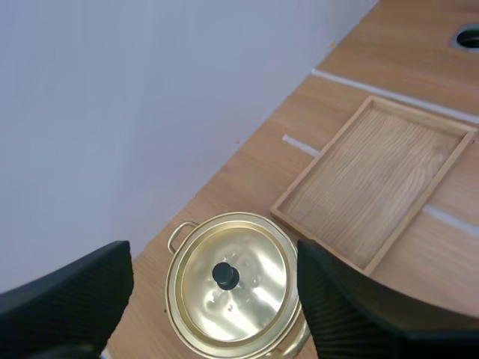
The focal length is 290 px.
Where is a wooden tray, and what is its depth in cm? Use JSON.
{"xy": [373, 177], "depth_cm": 42.3}
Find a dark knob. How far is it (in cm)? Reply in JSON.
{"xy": [225, 274], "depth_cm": 32.4}
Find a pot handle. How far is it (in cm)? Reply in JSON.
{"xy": [188, 224], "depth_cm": 39.8}
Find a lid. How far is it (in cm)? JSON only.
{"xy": [232, 293], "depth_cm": 33.5}
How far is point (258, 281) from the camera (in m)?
0.334
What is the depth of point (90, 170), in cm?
37.4
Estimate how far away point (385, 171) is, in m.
0.421
